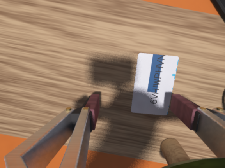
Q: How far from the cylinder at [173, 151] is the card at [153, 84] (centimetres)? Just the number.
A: 9
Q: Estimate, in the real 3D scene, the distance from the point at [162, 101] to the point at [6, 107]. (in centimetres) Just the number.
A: 24
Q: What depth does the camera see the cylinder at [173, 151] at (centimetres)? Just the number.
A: 17
